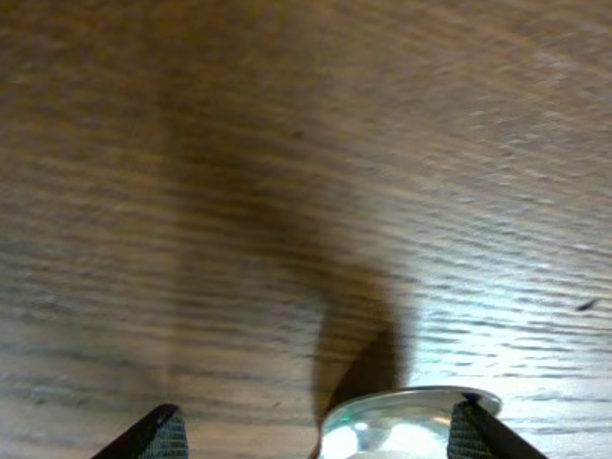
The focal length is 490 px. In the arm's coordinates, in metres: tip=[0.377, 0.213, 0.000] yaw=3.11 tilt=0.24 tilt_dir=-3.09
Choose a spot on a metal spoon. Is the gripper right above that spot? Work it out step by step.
Metal spoon: pixel (390, 420)
Going straight down, the gripper lands at: (304, 392)
Offset right in the picture ~ 0.020 m
Offset up in the picture ~ -0.011 m
Picture right, in the arm's axes = (cos(yaw), sin(yaw)) = (cos(3.11), sin(3.11)) = (-1.000, 0.032)
Picture up, in the arm's axes = (-sin(yaw), cos(yaw)) = (-0.032, -1.000)
Move = offset right * picture right + offset up * picture up = 0.020 * (-1.000, 0.032) + (-0.011) * (-0.032, -1.000) = (-0.020, 0.012) m
Goal = tip + move = (0.377, 0.213) + (-0.020, 0.012) = (0.357, 0.225) m
Distance to move = sqrt((-0.020)**2 + 0.012**2) = 0.023 m
Lined up (within 0.02 m)? 0.023 >= 0.02, so no
